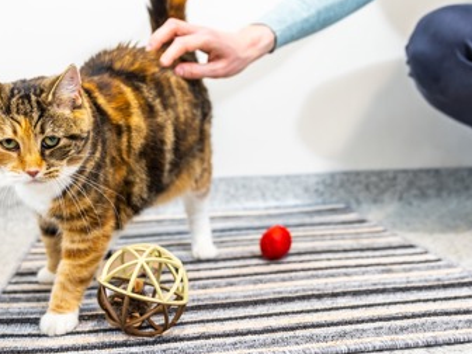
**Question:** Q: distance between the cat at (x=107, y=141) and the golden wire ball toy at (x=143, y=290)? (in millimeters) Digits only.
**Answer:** 149

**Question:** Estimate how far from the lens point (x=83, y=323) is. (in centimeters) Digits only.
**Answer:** 93.4

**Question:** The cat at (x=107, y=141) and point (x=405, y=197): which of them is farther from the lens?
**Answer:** point (x=405, y=197)

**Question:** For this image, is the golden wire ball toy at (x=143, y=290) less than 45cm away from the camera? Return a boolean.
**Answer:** false

